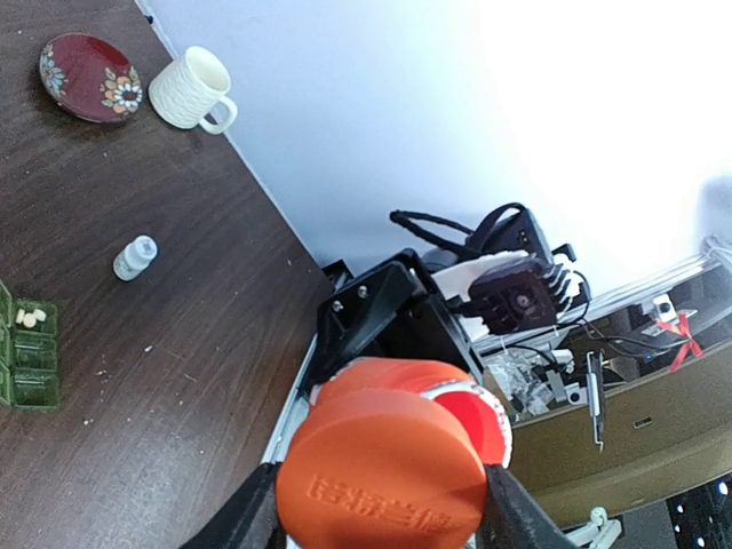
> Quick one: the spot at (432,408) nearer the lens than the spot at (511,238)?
yes
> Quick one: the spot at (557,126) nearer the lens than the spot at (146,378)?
no
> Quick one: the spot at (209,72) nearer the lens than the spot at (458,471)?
no
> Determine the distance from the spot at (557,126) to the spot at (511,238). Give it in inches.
16.0 inches
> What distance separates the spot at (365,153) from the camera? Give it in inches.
24.8 inches
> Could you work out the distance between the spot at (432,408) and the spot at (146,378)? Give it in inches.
13.5 inches
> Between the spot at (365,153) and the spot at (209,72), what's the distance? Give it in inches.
11.5 inches
